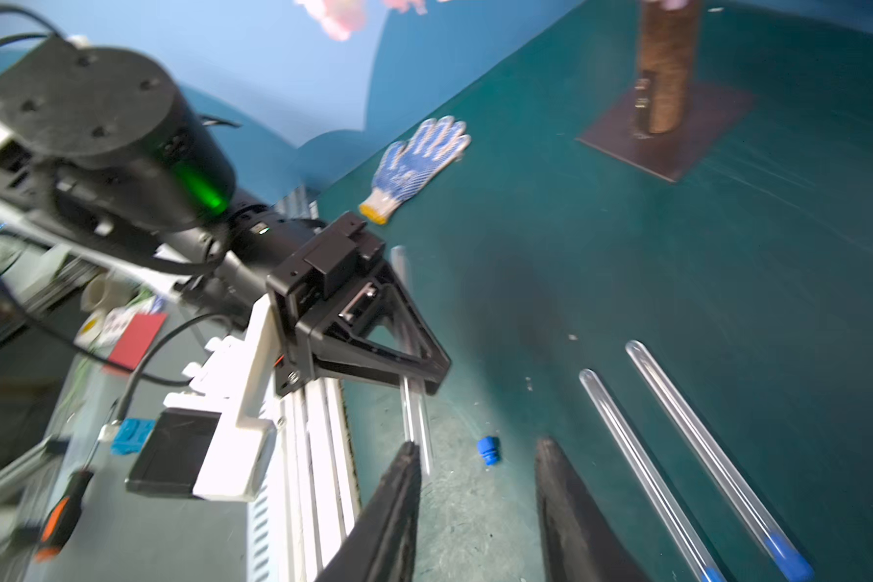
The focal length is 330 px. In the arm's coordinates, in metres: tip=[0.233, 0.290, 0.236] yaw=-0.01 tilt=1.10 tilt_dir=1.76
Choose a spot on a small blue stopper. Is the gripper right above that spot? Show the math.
Small blue stopper: pixel (488, 451)
Where the gripper would land: (567, 498)
Gap right in the image ≈ -0.066 m
Gap up in the image ≈ 0.034 m
Image right, in the arm's axes = (cos(yaw), sin(yaw)) = (cos(-0.01), sin(-0.01)) = (1.000, -0.010)
Image up, in the arm's axes = (-sin(yaw), cos(yaw)) = (0.010, 1.000)
Move = gap right × image right + gap up × image up = -0.066 × (1.000, -0.010) + 0.034 × (0.010, 1.000) = (-0.066, 0.035) m
Target = tip + move = (0.233, 0.290) + (-0.066, 0.035) = (0.167, 0.325) m
Length of the move = √((-0.066)² + 0.035²) = 0.075 m
Lined up (within 0.02 m)? 0.075 ≥ 0.02, so no
